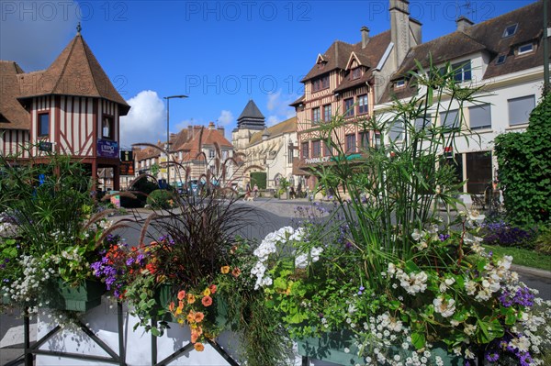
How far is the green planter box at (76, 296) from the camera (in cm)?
254.5
